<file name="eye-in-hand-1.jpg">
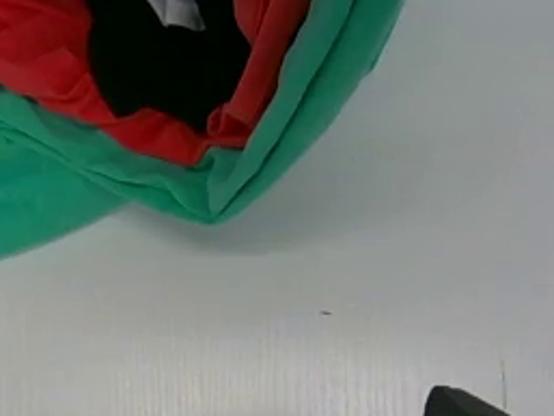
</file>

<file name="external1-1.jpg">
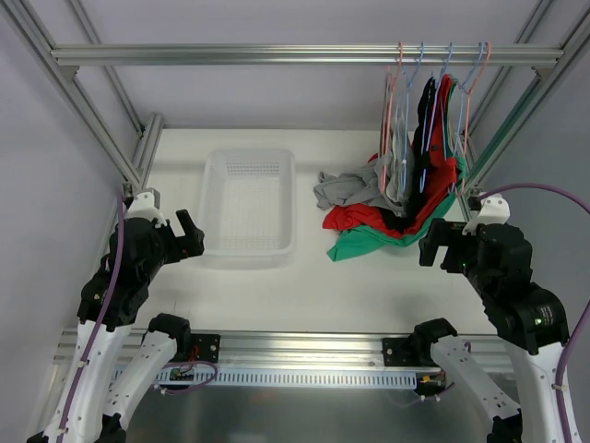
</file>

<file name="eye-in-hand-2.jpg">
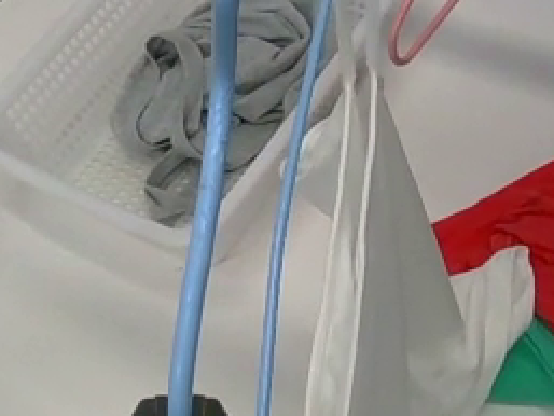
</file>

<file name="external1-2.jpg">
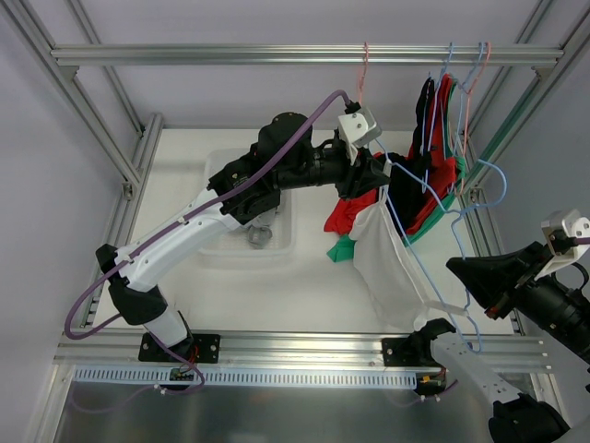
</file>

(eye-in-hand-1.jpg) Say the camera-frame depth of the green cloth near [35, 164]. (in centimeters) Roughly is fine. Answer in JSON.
{"value_cm": 40}

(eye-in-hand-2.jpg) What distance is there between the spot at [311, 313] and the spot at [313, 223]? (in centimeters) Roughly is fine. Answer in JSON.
{"value_cm": 9}

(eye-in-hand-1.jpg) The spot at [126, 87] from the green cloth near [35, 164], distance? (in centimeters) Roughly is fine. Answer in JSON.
{"value_cm": 7}

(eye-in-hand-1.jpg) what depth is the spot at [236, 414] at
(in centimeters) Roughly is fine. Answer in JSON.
{"value_cm": 41}

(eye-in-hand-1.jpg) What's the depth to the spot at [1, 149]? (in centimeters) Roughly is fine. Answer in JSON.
{"value_cm": 40}

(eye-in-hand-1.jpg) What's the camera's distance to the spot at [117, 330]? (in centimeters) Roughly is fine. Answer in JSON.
{"value_cm": 42}

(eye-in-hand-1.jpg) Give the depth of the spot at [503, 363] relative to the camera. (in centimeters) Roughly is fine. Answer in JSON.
{"value_cm": 42}

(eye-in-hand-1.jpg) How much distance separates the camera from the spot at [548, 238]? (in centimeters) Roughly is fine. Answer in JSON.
{"value_cm": 44}

